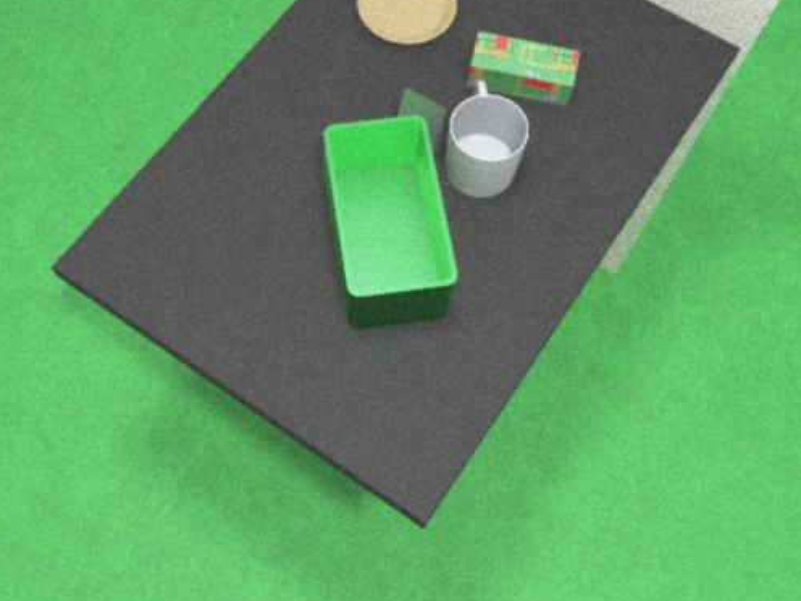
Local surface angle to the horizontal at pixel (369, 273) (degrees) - 0 degrees
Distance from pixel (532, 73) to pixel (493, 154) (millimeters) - 115 millimetres
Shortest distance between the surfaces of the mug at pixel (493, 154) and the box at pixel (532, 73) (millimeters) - 32 millimetres
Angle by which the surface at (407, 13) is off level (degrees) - 0 degrees
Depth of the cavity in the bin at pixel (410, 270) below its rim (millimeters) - 91 millimetres
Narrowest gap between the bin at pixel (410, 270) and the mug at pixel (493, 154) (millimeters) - 29 millimetres
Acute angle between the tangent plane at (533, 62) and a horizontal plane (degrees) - 0 degrees
